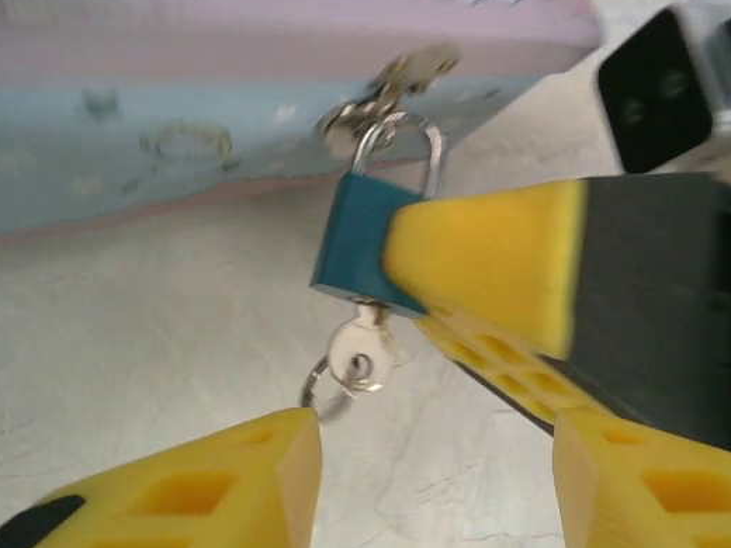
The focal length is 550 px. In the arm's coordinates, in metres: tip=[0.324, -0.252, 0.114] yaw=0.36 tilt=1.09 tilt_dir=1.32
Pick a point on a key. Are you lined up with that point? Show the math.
Key: pixel (360, 349)
Where the gripper would land, going straight down: (186, 437)
Error right in the picture ≈ -0.003 m
Error up in the picture ≈ 0.017 m
Picture right, in the arm's axes = (cos(yaw), sin(yaw)) = (cos(0.36), sin(0.36)) = (0.936, 0.352)
Picture up, in the arm's axes = (-sin(yaw), cos(yaw)) = (-0.352, 0.936)
Move = error right * picture right + error up * picture up = -0.003 * (0.936, 0.352) + 0.017 * (-0.352, 0.936) = (-0.009, 0.015) m
Target = tip + move = (0.324, -0.252) + (-0.009, 0.015) = (0.315, -0.237) m
Length of the move = sqrt((-0.009)^2 + 0.015^2) = 0.017 m
Lined up (within 0.02 m)? 0.017 < 0.02, so yes
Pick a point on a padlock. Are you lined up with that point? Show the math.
Padlock: pixel (360, 239)
Where the gripper would land, going straight down: (186, 437)
Error right in the picture ≈ -0.009 m (measured in the arm's xy plane; from this camera angle, the point appears right of the landing spot)
Error up in the picture ≈ 0.036 m
Picture right, in the arm's axes = (cos(yaw), sin(yaw)) = (cos(0.36), sin(0.36)) = (0.936, 0.352)
Picture up, in the arm's axes = (-sin(yaw), cos(yaw)) = (-0.352, 0.936)
Move = error right * picture right + error up * picture up = -0.009 * (0.936, 0.352) + 0.036 * (-0.352, 0.936) = (-0.021, 0.031) m
Target = tip + move = (0.324, -0.252) + (-0.021, 0.031) = (0.303, -0.221) m
Length of the move = sqrt((-0.021)^2 + 0.031^2) = 0.037 m
Lined up (within 0.02 m)? 0.037 >= 0.02, so no
